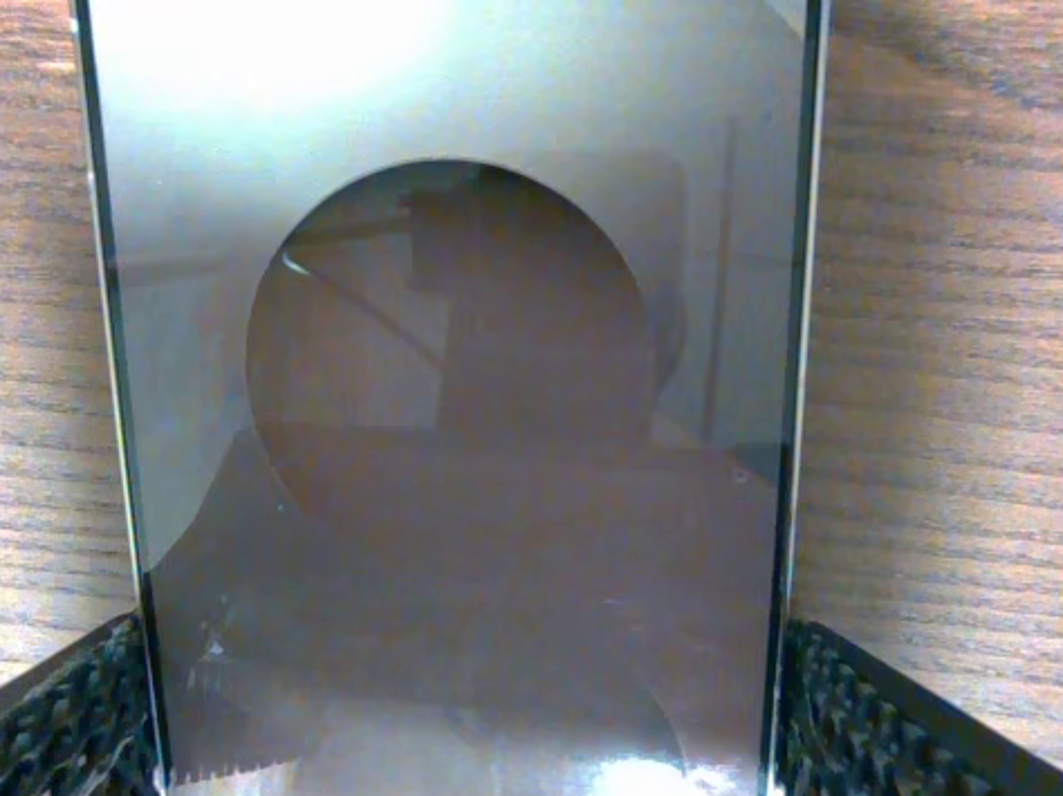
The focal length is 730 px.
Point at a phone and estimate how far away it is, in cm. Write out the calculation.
Position in the image: (456, 202)
Endpoints: (117, 403), (799, 403)
Size in pixels = 799 - 117 = 682 px
Real size ≈ 7.8 cm
Depth = focal length * real size / size in pixels = 730 * 7.8 / 682 = 8.3 cm
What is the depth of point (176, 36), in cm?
7.5
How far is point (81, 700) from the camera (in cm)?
7.5
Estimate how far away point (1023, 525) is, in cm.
9.3
